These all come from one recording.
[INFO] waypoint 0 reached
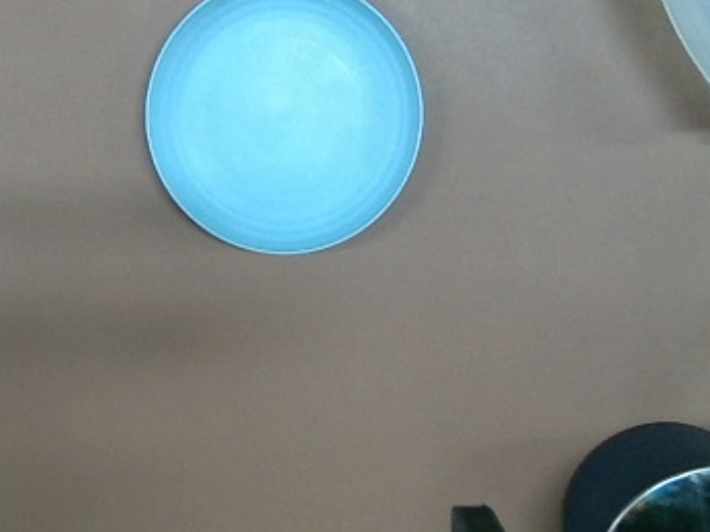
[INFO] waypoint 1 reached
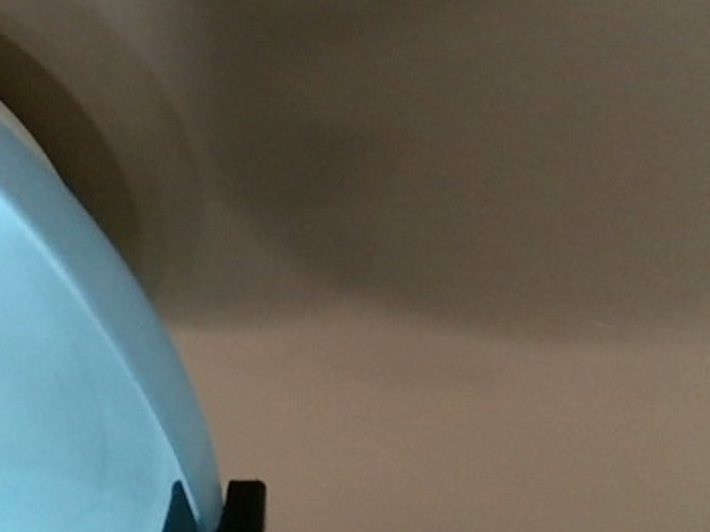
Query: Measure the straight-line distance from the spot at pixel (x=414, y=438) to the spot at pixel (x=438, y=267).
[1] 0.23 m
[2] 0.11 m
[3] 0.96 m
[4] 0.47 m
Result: [2]
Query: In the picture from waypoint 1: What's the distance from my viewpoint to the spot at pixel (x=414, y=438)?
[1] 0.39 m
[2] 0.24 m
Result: [1]
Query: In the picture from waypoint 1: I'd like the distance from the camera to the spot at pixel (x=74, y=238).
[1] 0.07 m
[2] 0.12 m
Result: [2]
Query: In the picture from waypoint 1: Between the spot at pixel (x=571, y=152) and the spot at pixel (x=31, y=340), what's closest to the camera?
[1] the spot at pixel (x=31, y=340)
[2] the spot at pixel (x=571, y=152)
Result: [1]
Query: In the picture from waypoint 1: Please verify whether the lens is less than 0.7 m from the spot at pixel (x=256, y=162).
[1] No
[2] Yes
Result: [2]
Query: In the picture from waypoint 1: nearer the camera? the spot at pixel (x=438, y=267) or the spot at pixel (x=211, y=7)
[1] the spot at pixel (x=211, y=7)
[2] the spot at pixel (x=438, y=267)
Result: [1]
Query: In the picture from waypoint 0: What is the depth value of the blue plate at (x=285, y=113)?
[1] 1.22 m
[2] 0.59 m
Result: [2]
